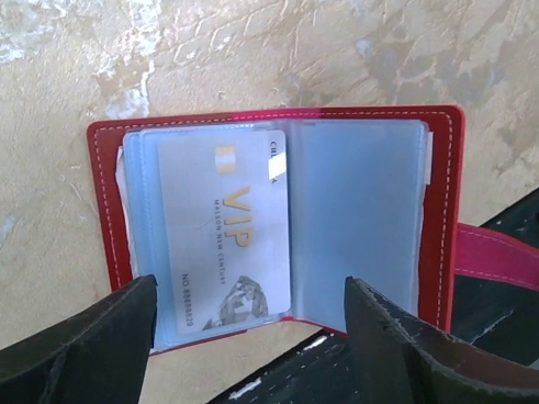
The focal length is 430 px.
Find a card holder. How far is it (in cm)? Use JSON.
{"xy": [357, 176], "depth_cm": 15.1}
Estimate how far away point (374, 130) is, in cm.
14.5
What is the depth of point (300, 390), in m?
0.228
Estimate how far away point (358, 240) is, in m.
0.157
